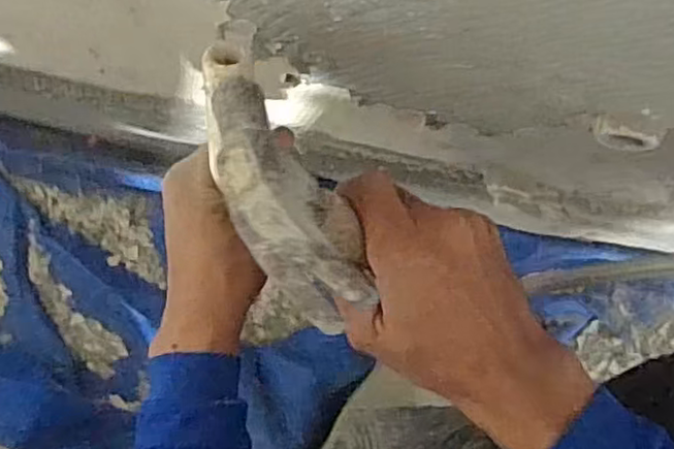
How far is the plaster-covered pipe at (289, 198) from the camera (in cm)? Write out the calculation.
Opposite edges: (203, 53), (371, 306)
Real size ≈ 14.1 cm
Size in pixels = √((371 − 203)² + (306 − 53)²) = 304 px
Focal length ≈ 700 px
Depth = focal length × real size / size in pixels = 700 × 14.1 / 304 = 32.5 cm
